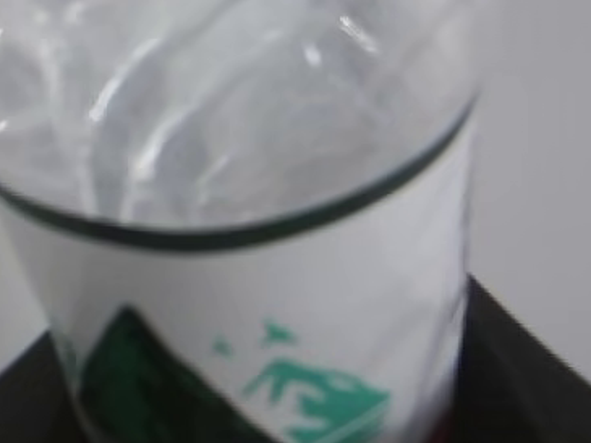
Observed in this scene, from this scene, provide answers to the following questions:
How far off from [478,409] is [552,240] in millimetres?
249

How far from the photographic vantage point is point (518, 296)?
323mm

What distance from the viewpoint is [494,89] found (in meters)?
0.33

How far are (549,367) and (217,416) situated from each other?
3.6 cm

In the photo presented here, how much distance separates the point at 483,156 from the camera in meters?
0.33

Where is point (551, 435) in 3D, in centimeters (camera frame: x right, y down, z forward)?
(2.3, 1.9, 7.6)

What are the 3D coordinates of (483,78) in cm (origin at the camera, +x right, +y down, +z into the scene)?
(7.9, -6.0, 32.9)

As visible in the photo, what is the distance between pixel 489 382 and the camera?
0.282 ft

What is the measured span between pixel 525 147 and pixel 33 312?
0.691 feet

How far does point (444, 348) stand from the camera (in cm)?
9.8

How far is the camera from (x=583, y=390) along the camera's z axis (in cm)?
8.5

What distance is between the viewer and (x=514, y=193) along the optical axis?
328mm

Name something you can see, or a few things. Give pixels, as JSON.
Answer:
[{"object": "bottle", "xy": [237, 267]}]

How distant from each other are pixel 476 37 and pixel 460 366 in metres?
0.25

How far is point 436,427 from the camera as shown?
3.93 inches
